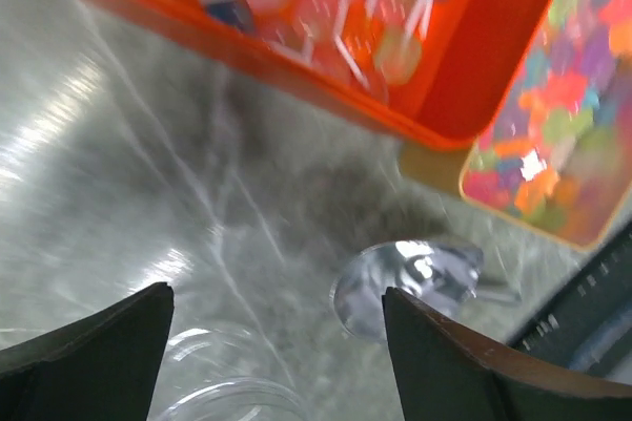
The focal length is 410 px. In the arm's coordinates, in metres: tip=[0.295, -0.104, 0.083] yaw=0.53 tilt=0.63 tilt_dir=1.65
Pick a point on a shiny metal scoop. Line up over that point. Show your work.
Shiny metal scoop: pixel (439, 272)
Going straight down, the gripper lands at: (242, 238)
Error right in the picture ~ 0.108 m
Error up in the picture ~ -0.024 m
Picture right, in the arm's axes = (cos(yaw), sin(yaw)) = (cos(0.53), sin(0.53)) = (0.863, 0.506)
Picture up, in the arm's axes = (-sin(yaw), cos(yaw)) = (-0.506, 0.863)
Move = error right * picture right + error up * picture up = 0.108 * (0.863, 0.506) + (-0.024) * (-0.506, 0.863) = (0.105, 0.034) m
Target = tip + move = (0.295, -0.104) + (0.105, 0.034) = (0.400, -0.070) m
Length of the move = sqrt(0.105**2 + 0.034**2) = 0.110 m
Already lined up (within 0.02 m)? 0.110 >= 0.02, so no
